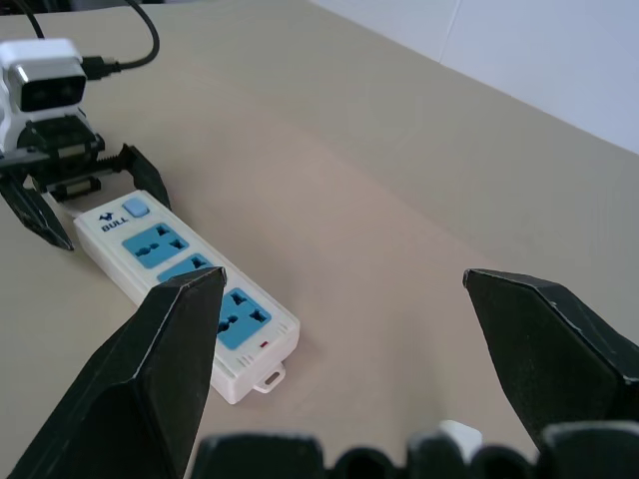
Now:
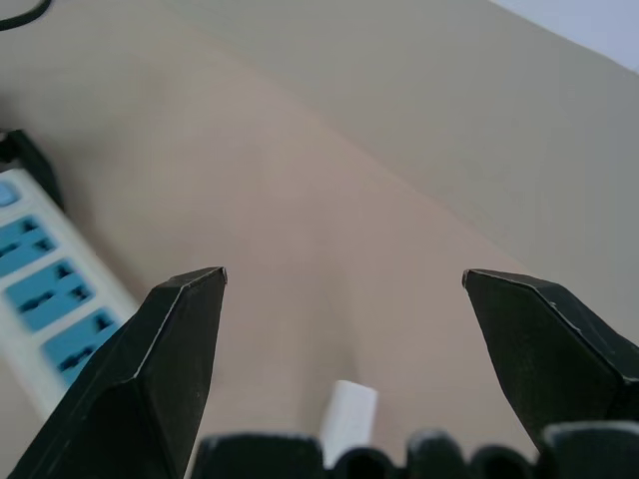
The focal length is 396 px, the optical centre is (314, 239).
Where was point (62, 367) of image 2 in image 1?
hidden
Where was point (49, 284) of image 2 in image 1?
hidden
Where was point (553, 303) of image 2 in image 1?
on the gripper
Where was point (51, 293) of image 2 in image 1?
hidden
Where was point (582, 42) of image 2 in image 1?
[601, 128]
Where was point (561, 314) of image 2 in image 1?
on the gripper
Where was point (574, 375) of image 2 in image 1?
on the gripper
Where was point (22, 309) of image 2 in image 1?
hidden
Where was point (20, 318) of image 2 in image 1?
hidden
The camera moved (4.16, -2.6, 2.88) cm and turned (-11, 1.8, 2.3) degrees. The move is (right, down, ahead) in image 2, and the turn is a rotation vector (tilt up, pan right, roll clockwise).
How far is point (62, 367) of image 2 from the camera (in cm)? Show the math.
Same point in image 1: hidden, so can't triangulate
Depth by eye ≈ 17.8 cm
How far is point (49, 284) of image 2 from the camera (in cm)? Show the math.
Same point in image 1: hidden, so can't triangulate
Depth by eye ≈ 20.1 cm
